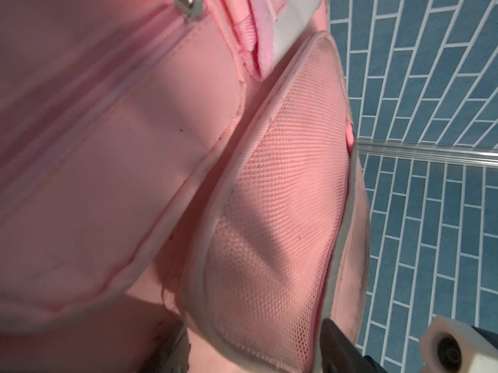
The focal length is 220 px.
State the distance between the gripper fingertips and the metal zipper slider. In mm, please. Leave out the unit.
114
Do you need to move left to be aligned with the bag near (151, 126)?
yes
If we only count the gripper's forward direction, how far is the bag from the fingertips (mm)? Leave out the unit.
14
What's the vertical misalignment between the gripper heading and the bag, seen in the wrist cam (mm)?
up 76
